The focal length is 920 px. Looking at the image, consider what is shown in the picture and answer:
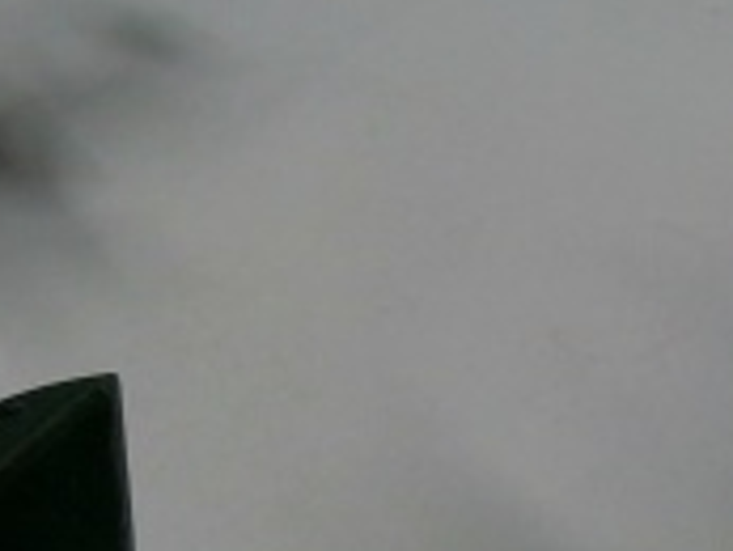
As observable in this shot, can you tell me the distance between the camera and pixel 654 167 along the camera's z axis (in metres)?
0.223

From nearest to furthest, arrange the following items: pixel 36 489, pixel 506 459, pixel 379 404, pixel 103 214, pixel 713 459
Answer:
pixel 36 489 → pixel 713 459 → pixel 506 459 → pixel 379 404 → pixel 103 214

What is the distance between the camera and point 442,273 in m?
0.230

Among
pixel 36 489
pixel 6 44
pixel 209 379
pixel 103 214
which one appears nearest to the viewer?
pixel 36 489

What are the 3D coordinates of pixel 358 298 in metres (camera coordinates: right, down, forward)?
(-0.001, 0.006, 0.237)

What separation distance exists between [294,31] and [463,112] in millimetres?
100

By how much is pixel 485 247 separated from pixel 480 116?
0.174 feet

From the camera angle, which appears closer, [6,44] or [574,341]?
[574,341]

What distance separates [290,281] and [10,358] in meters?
0.092

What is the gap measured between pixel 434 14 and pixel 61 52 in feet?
0.596

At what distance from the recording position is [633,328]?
19.4cm

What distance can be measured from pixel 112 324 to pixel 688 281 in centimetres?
16.4

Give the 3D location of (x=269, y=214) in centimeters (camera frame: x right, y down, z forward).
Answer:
(-2.8, -1.8, 27.8)

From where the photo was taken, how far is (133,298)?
27.8 cm

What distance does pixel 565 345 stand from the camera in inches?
7.83

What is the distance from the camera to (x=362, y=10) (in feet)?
1.099

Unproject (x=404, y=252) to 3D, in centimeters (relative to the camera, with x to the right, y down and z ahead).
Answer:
(1.1, -0.6, 24.2)

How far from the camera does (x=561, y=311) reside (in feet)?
0.674

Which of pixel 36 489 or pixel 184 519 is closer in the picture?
pixel 36 489

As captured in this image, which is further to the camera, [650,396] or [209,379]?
[209,379]

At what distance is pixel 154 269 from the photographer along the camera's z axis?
284 millimetres

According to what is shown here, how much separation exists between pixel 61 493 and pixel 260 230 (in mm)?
194

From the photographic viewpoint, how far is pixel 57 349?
0.911 ft
